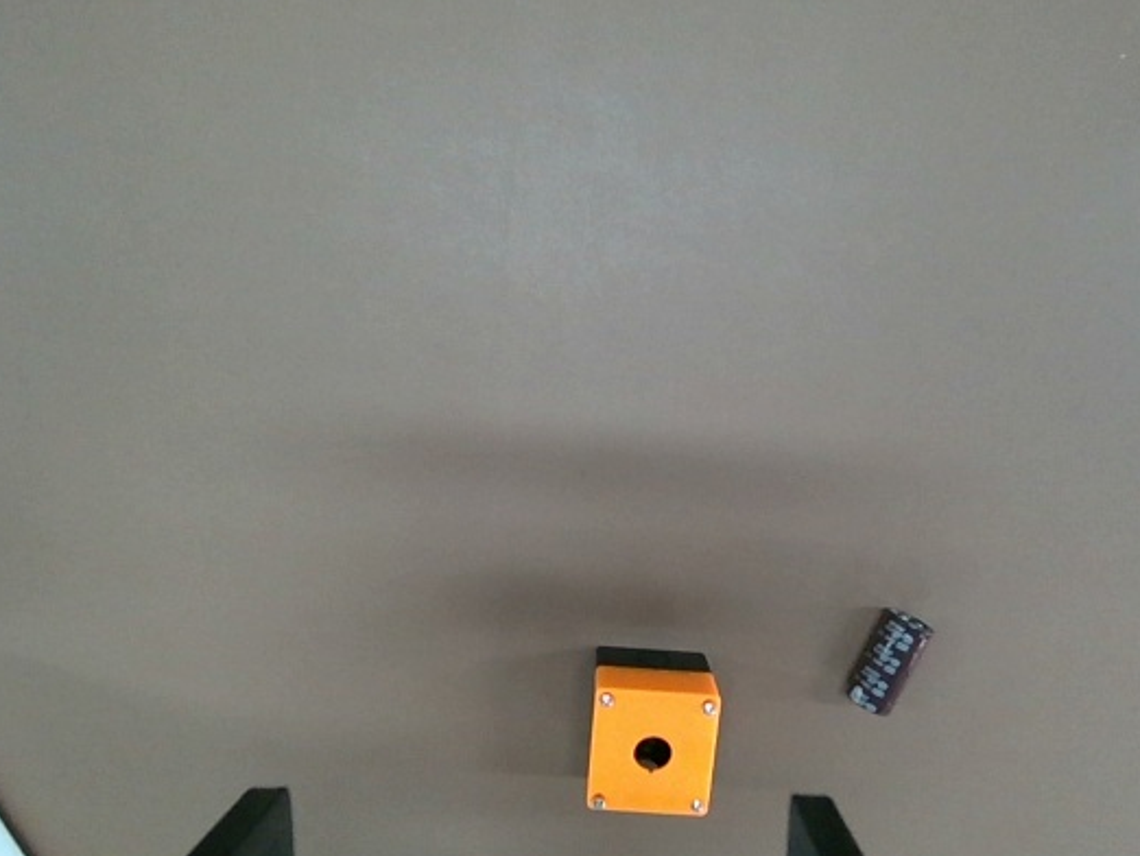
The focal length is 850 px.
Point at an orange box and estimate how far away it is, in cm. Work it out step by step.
Pixel: (654, 739)
Opposite edges: (650, 811), (661, 652)
Apparent span = √((661 − 650)² + (811 − 652)²) = 159 px
Actual span ≈ 9.3 cm
Distance from the camera = focal length × actual span / apparent span = 850 × 9.3 / 159 = 49.7 cm
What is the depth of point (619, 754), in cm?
48.4
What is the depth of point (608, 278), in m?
0.482
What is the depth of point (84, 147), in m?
0.464
